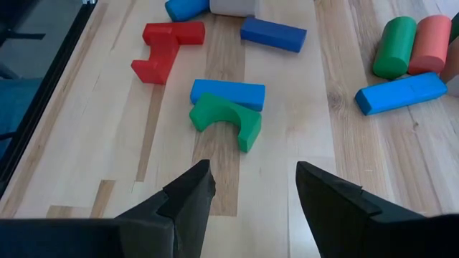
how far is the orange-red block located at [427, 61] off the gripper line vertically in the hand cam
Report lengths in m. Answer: 0.04 up
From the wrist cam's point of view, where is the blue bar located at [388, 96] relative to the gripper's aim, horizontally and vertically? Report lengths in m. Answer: 0.14 right / 0.01 up
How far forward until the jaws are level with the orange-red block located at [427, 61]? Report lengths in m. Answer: 0.14
